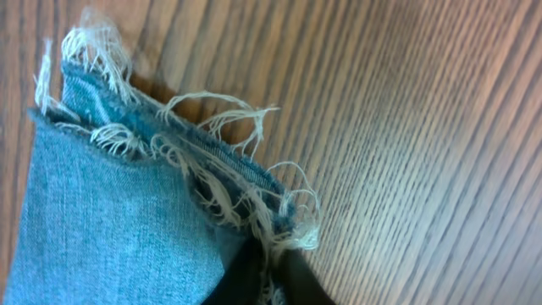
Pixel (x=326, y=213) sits 12.8 cm from the camera.
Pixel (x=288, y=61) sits 11.1 cm from the camera.
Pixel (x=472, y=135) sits 12.4 cm from the camera.
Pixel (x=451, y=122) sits 12.2 cm from the camera.
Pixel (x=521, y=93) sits 12.1 cm from the camera.
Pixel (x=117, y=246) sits 12.1 cm from the camera.
